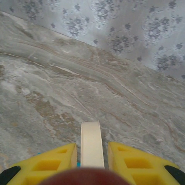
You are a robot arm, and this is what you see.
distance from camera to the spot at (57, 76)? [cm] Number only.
30.6
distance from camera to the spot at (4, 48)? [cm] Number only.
31.9
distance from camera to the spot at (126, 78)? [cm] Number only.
34.3
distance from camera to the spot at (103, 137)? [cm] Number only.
25.2
